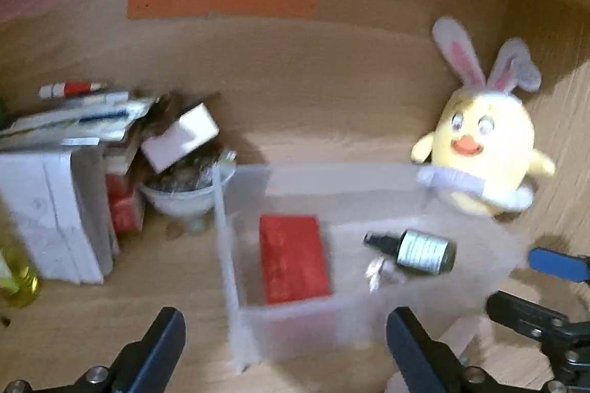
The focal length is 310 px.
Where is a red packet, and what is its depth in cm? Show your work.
Location: (293, 264)
Edge pixels: (261, 260), (323, 252)
Size in the image = sqrt((323 - 261)^2 + (260 - 252)^2) = 63 px
Real size: about 5.7 cm
Depth = focal length * real size / size in the image = 310 * 5.7 / 63 = 28.0 cm
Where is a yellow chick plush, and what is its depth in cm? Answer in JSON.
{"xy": [483, 138], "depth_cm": 32.4}
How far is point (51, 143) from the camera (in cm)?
18.6
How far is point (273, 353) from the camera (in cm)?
21.0
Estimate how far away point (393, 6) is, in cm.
30.6
